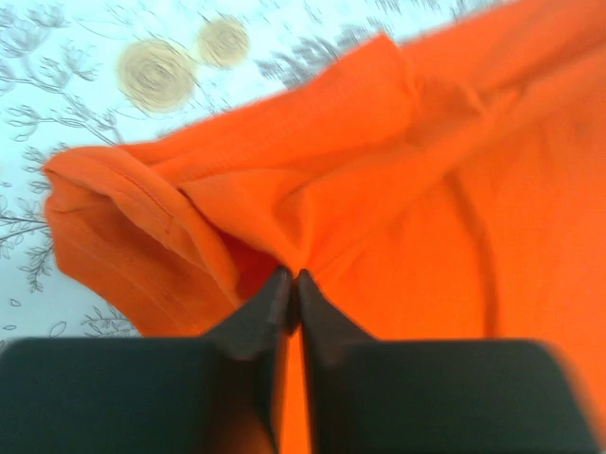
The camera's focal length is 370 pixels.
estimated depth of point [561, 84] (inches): 9.5
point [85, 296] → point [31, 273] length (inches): 1.1
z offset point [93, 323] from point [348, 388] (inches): 6.5
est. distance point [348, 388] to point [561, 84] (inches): 11.5
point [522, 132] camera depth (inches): 9.8
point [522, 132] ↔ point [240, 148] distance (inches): 7.6
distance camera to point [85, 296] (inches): 7.6
